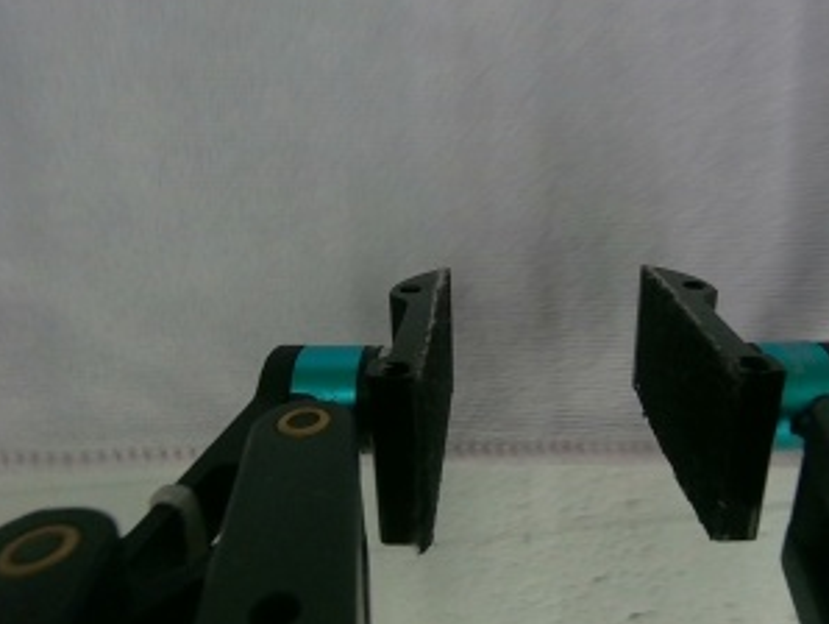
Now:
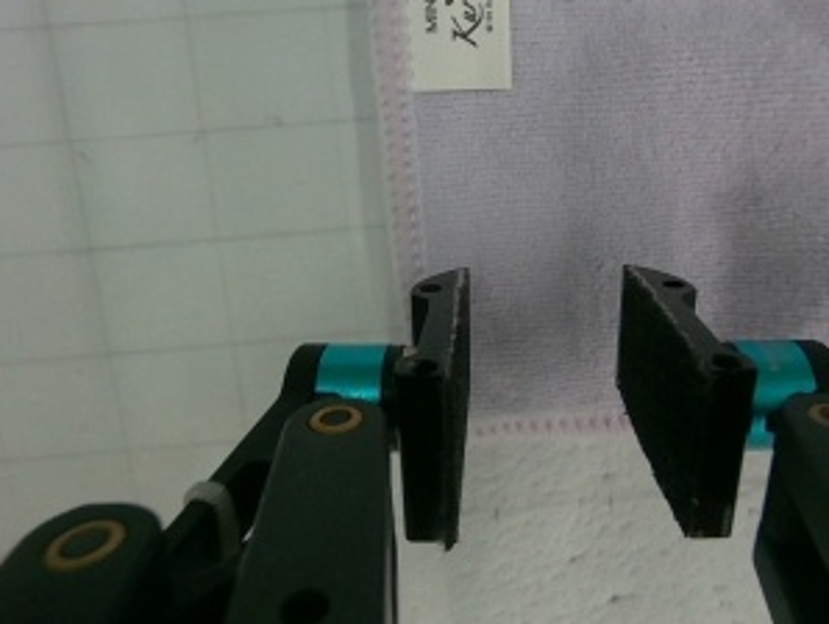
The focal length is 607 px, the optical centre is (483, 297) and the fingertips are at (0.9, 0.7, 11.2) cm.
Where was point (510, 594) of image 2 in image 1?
[537, 613]
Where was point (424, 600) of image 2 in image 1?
[456, 620]
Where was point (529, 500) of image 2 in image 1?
[558, 524]
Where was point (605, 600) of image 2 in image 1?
[625, 617]
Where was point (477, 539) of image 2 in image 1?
[510, 561]
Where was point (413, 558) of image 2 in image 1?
[447, 581]
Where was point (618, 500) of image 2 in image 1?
[641, 523]
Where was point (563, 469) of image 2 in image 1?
[590, 496]
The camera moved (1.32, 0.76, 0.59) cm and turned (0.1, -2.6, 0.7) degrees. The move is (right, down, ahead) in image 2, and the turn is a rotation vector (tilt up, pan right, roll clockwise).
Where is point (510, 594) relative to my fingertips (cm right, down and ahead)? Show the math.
Match in image 1: (537, 613)
Lens distortion: small
With the camera's turn undone = (537, 613) rotated by (-0.1, 2.6, -0.7) degrees = (569, 615)
Parallax in x = 569 − 510 = 59 px
Pixels from centre = 569 − 483 = 86 px
Depth = (focal length × move right − pixels from centre × move ahead) ÷ parallax = (607 × 1.32 − 86 × 0.59) ÷ 59 = (801.24 − 50.74) ÷ 59 = 750.5 ÷ 59 = 12.7 cm
Right of the camera = (x − centre x) × depth ÷ focal length = (510 − 483) × 12.7 ÷ 607 = 0.6 cm
Down from the camera = (y − centre y) × depth ÷ focal length = (594 − 297) × 12.7 ÷ 607 = 6.2 cm
Offset = (right, down, depth) − fingertips = (0.6, 6.2, 12.7) − (0.9, 0.7, 11.2) = (-0.3, 5.5, 1.5) cm
Between the fingers? no
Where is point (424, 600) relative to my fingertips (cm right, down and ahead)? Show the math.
Match in image 1: (456, 620)
Lens distortion: small
With the camera's turn undone = (456, 620) rotated by (-0.1, 2.6, -0.7) degrees = (488, 621)
Parallax in x = 488 − 424 = 64 px
Pixels from centre = 488 − 483 = 5 px
Depth = (focal length × move right − pixels from centre × move ahead) ÷ parallax = (607 × 1.32 − 5 × 0.59) ÷ 64 = (801.24 − 2.95) ÷ 64 = 798.29 ÷ 64 = 12.5 cm
Right of the camera = (x − centre x) × depth ÷ focal length = (424 − 483) × 12.5 ÷ 607 = -1.2 cm
Down from the camera = (y − centre y) × depth ÷ focal length = (600 − 297) × 12.5 ÷ 607 = 6.2 cm
Offset = (right, down, depth) − fingertips = (-1.2, 6.2, 12.5) − (0.9, 0.7, 11.2) = (-2.1, 5.5, 1.3) cm
Between the fingers? no
